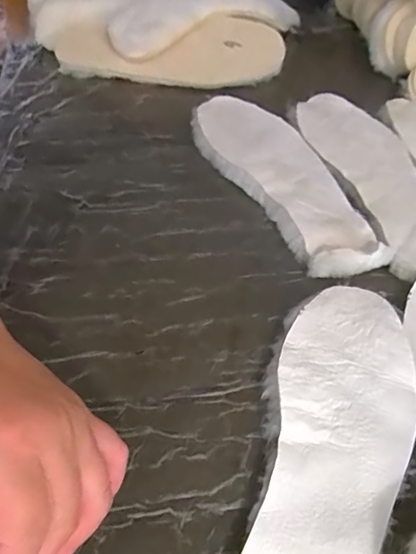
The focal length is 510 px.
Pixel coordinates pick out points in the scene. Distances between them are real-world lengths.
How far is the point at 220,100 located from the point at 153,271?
0.818 feet

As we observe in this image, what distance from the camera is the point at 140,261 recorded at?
1.417 feet

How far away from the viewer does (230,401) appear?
345 mm

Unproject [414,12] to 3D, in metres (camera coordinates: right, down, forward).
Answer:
(0.241, -0.307, 0.591)

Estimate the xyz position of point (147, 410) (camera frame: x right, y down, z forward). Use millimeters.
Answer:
(-41, 90, 338)

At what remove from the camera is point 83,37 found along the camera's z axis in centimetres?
64.0

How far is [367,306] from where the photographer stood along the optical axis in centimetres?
37.8

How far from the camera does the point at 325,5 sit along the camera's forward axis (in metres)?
0.789

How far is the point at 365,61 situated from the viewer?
0.658 metres

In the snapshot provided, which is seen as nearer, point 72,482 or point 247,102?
point 72,482

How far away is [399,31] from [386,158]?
224 mm

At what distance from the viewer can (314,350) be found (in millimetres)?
353

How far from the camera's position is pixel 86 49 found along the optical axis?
63.7cm

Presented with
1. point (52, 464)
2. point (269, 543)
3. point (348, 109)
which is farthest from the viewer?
point (348, 109)

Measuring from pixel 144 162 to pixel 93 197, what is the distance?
78mm

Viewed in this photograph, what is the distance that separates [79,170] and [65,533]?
1.226 feet

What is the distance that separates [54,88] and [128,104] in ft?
0.310

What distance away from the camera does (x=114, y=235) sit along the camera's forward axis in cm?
45.0

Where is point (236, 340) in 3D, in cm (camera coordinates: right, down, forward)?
(2.2, 4.8, 37.6)

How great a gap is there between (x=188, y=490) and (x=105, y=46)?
536 mm

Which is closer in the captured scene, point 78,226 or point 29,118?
point 78,226

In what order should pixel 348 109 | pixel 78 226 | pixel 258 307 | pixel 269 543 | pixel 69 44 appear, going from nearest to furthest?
pixel 269 543 → pixel 258 307 → pixel 78 226 → pixel 348 109 → pixel 69 44

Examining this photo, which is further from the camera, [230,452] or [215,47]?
[215,47]
